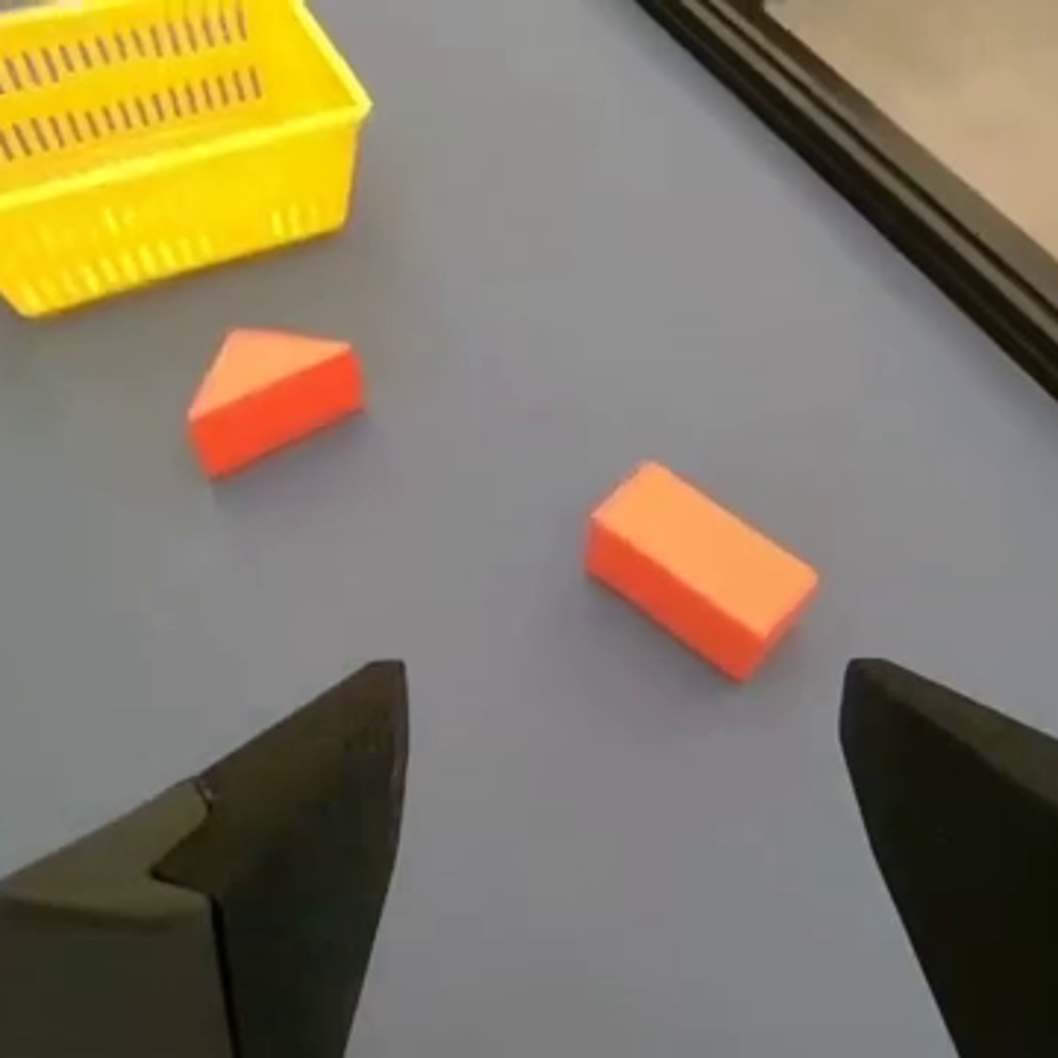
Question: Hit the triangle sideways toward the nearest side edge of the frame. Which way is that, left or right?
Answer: Left.

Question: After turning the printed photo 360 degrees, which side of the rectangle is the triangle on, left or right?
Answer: Left.

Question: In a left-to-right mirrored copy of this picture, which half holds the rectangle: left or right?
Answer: Left.

